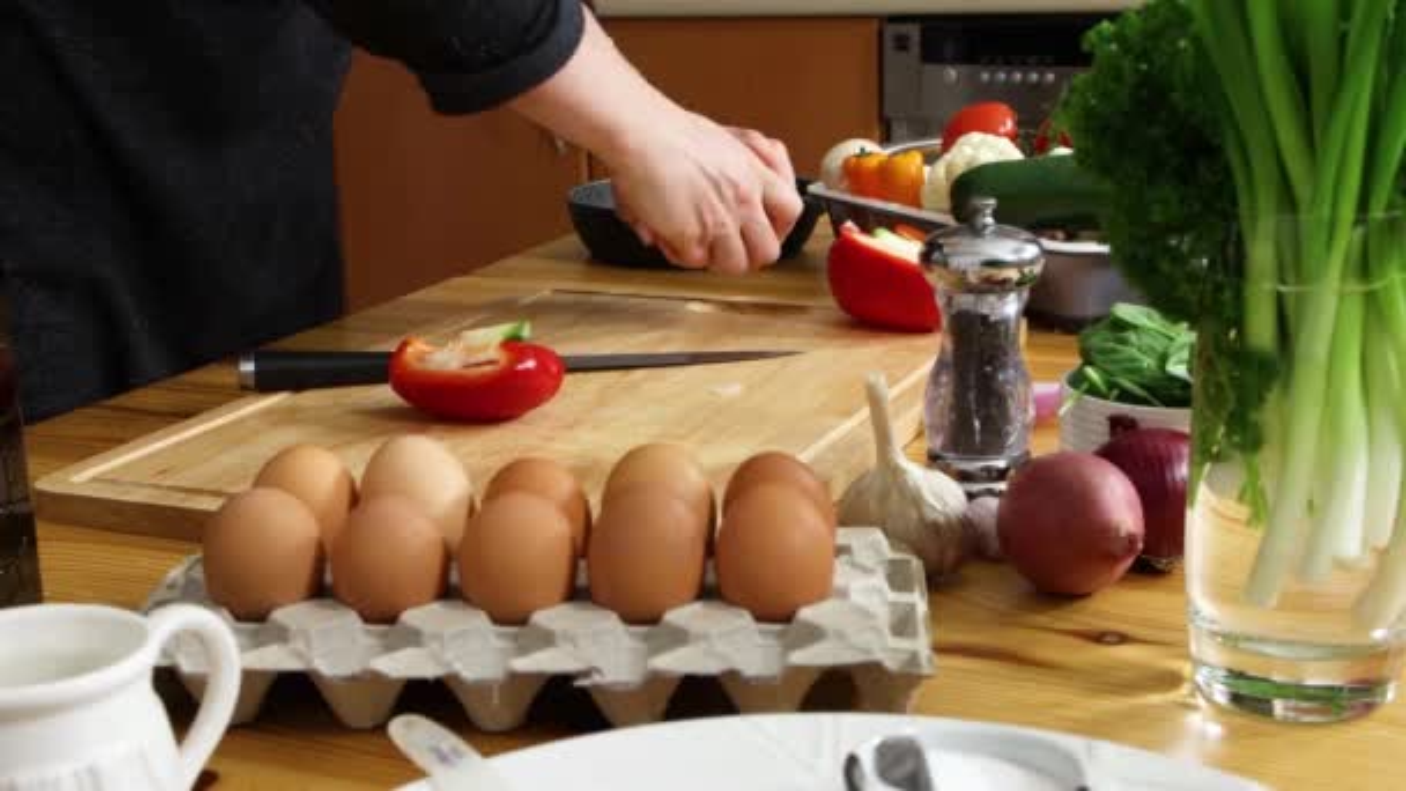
What depth would a depth sensor at the camera report for the pepper grinder?
Answer: Approx. 1.32 m.
hey which is further back, the egg carton or the kitchen knife located at (378,364)
Answer: The kitchen knife.
What distance separates the red bell pepper located at (475,378) from the camera?
Answer: Approx. 1.49 m.
how far away is pixel (974,621) from the camera in this shot
Answer: Approx. 1.21 m.
Camera distance of pixel (974,253)?
Answer: Approx. 1.30 m.
Can you tell if pixel (815,530) is more than 0.5 m away from the camera? (yes/no)
Answer: Yes.
Tell me how far into the scene pixel (40,42) sits, measured from the camera.
Answer: Approx. 1.74 m.
